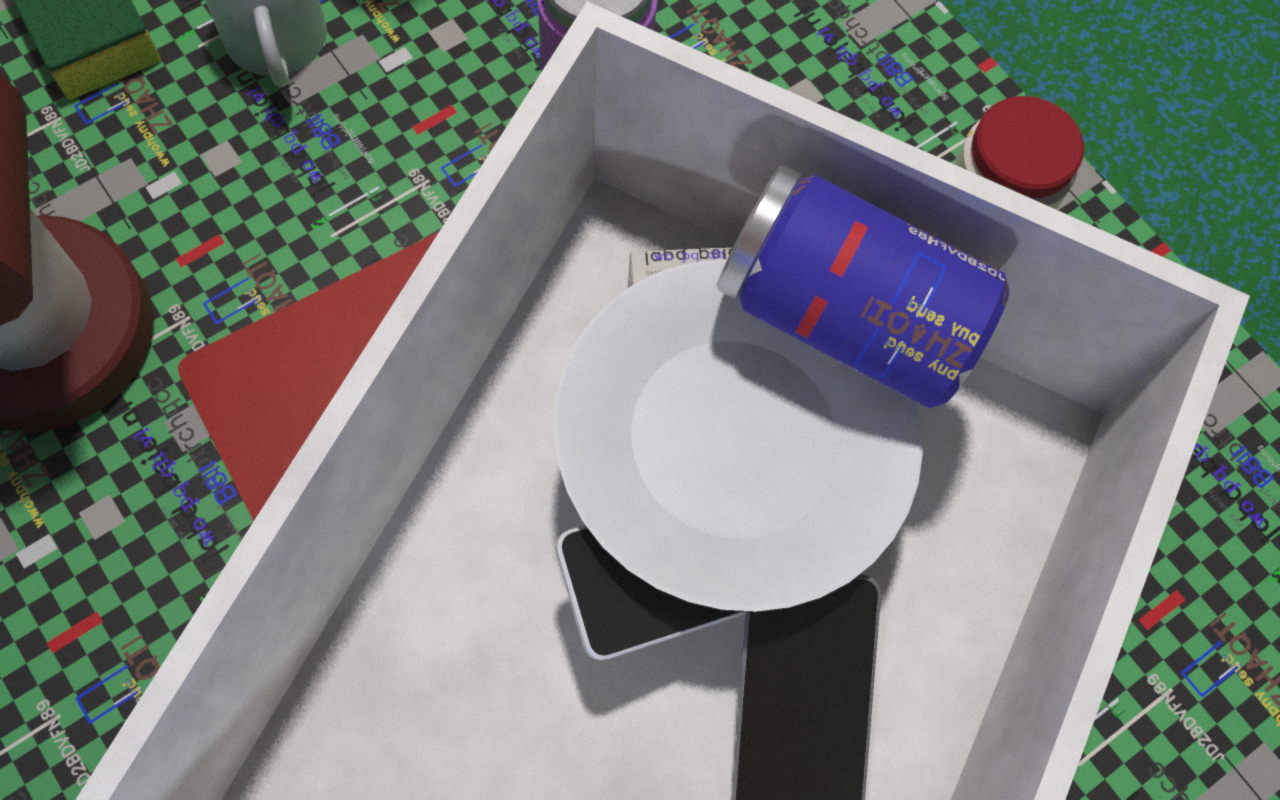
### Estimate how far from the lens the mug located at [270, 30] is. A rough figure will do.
Approximately 85 centimeters

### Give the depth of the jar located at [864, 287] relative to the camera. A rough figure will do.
Approximately 70 centimeters

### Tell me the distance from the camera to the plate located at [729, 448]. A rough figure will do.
Approximately 76 centimeters

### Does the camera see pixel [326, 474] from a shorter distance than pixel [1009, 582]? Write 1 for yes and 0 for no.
1

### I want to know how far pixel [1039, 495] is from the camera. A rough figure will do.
Approximately 83 centimeters

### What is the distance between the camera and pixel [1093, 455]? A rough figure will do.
Approximately 83 centimeters

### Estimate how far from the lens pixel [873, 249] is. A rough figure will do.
Approximately 70 centimeters

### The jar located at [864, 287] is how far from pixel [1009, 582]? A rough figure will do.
Approximately 24 centimeters

